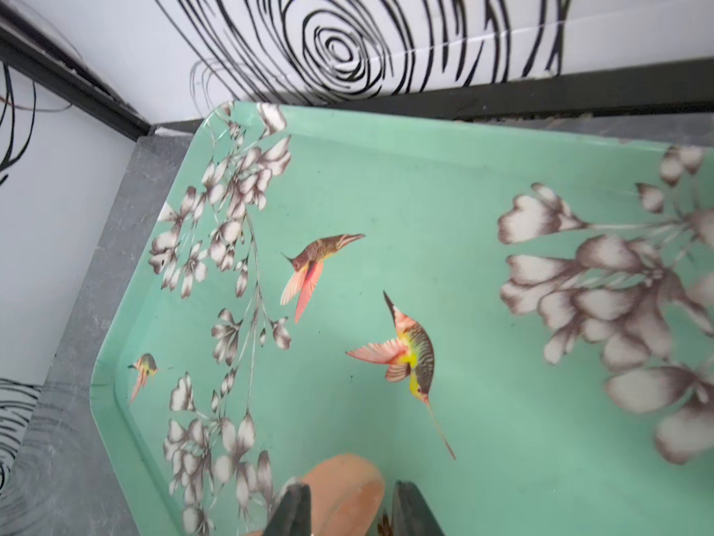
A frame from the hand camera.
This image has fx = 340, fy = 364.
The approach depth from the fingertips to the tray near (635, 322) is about 5.0 centimetres.
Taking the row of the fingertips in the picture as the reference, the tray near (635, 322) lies above it.
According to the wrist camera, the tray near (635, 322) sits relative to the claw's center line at 2.6 centimetres up.
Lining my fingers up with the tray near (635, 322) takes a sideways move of 10.5 centimetres to the right.
